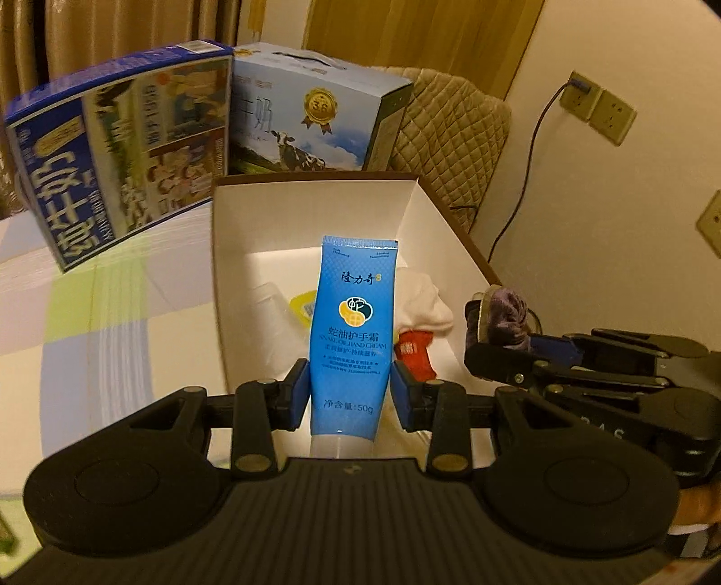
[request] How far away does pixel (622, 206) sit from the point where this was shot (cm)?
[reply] About 49.6 centimetres.
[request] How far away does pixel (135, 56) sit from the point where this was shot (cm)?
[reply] About 27.1 centimetres.
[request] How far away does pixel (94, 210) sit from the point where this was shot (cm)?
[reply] About 31.4 centimetres.
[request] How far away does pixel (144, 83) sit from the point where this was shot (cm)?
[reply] About 26.1 centimetres.
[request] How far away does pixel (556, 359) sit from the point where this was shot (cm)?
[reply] About 16.9 centimetres.
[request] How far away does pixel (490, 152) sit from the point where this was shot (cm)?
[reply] About 70.6 centimetres.
